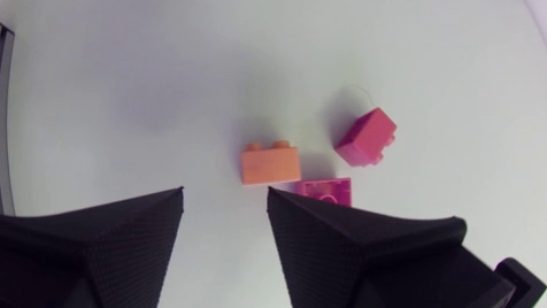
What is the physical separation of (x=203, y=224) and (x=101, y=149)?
0.092 m

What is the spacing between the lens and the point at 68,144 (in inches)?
6.17

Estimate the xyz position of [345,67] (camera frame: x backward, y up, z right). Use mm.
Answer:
(-190, 65, 57)

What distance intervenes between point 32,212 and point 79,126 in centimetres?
9.0

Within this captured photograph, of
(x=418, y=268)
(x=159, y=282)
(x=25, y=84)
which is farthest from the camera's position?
(x=25, y=84)

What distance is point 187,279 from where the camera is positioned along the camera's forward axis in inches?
6.29

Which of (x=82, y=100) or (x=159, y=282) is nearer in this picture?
(x=159, y=282)

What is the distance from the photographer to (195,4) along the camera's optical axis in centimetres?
18.2

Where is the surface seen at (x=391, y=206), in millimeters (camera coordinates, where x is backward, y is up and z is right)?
(-183, -41, 90)

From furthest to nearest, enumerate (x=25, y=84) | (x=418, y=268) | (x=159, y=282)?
(x=25, y=84) → (x=159, y=282) → (x=418, y=268)

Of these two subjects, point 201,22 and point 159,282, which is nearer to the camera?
point 159,282

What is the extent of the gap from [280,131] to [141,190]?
0.341 feet

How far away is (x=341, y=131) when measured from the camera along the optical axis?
7.24 inches

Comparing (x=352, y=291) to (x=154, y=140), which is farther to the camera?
(x=154, y=140)

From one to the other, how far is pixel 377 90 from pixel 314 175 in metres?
0.085

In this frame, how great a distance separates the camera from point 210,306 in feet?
0.523

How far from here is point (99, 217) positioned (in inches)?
2.66

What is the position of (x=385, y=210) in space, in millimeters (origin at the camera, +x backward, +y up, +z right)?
(-182, -44, 85)

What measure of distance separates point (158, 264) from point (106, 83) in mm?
145

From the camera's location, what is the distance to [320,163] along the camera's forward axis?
7.06 inches

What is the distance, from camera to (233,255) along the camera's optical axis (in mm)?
166

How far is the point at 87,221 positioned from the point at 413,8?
0.982 feet

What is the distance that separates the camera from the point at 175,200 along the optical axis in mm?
121
